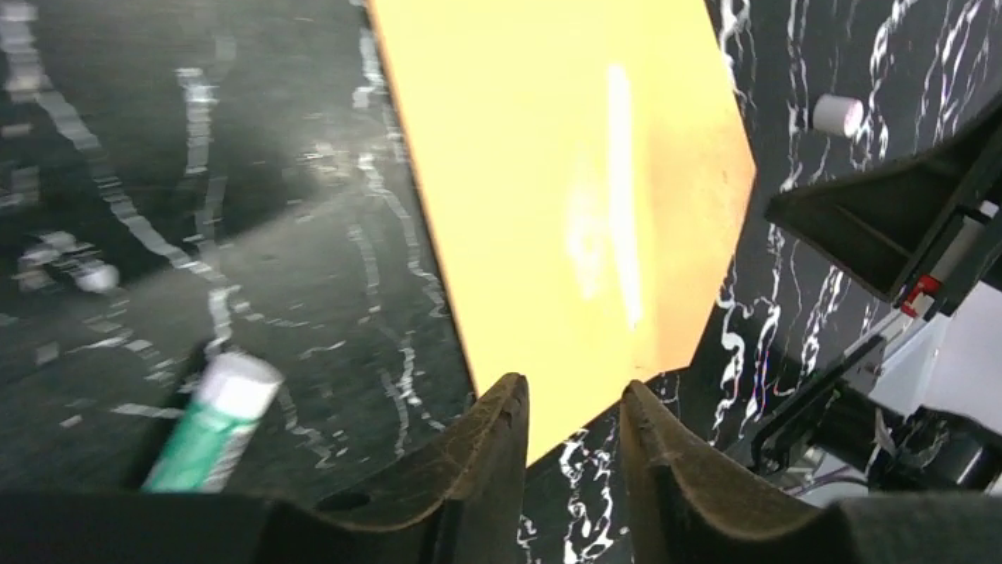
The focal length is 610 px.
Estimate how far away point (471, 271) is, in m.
0.236
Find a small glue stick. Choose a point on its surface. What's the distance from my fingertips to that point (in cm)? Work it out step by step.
Where the fingertips would meet: at (571, 384), depth ≈ 14.9 cm
Small glue stick: at (241, 379), depth ≈ 18.2 cm
Forward = object depth - fingertip depth = 18.2 - 14.9 = 3.3 cm
Right of the fingertips ≈ -10.0 cm
Down from the fingertips ≈ 0.3 cm
Total distance = √(forward² + right² + down²) = √(3.3² + (-10.0)² + 0.3²) = 10.5 cm
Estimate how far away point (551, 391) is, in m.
0.294
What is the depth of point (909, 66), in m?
0.415
